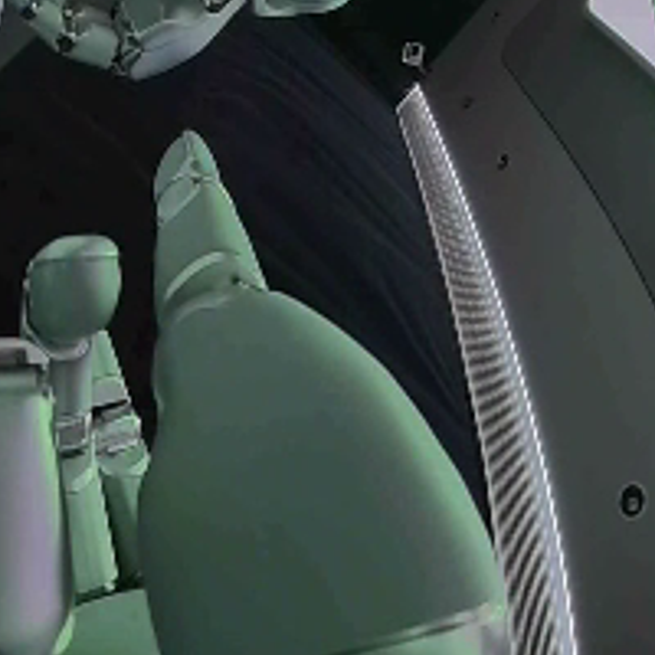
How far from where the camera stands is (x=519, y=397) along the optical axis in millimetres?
1776

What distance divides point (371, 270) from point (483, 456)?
0.764 m

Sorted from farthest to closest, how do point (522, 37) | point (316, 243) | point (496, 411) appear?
1. point (522, 37)
2. point (496, 411)
3. point (316, 243)

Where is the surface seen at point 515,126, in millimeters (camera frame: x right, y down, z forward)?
(1051, -838, 2253)

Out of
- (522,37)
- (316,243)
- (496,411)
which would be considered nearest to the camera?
(316,243)

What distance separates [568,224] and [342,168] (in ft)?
3.392

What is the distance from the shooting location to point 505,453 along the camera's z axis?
1.713 m

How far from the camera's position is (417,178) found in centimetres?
268.4

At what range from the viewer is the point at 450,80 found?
2.760 metres

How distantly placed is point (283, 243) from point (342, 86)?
1.404 meters

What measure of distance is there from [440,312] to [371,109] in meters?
1.152

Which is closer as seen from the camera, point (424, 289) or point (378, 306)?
point (378, 306)

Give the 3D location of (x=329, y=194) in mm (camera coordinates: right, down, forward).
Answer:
(15, -401, 1668)

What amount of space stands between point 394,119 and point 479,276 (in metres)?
1.212

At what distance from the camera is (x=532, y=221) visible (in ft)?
6.638

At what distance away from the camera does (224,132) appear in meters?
1.307

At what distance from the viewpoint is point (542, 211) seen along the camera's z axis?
6.556ft

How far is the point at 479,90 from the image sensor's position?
2539mm

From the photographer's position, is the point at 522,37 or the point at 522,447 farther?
the point at 522,37

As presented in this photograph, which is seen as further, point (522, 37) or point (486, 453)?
point (522, 37)

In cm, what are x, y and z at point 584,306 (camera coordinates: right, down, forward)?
(106.3, -6.6, 171.1)

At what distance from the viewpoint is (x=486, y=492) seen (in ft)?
5.614

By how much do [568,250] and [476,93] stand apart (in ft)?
3.645
